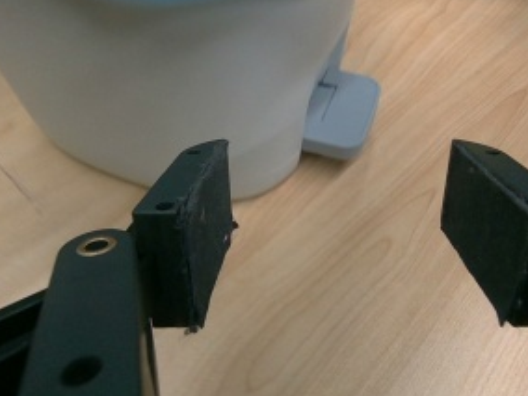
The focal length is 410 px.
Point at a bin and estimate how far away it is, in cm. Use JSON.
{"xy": [166, 62], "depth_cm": 15.4}
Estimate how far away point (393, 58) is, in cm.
33.4
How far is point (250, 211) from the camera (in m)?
0.230
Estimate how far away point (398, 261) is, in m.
0.217
